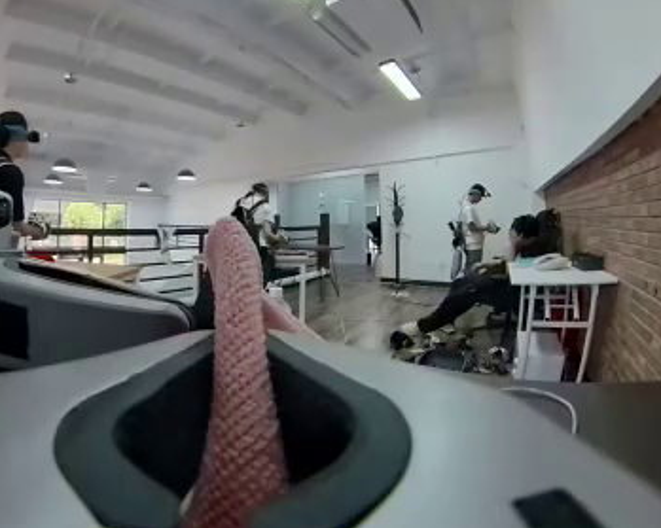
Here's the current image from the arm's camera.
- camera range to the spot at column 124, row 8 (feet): 5.6
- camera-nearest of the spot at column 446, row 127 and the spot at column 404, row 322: spot at column 404, row 322
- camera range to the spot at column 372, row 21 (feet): 6.9
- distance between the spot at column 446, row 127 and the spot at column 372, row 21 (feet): 9.2
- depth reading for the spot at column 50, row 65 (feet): 6.3
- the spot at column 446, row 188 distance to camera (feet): 15.5
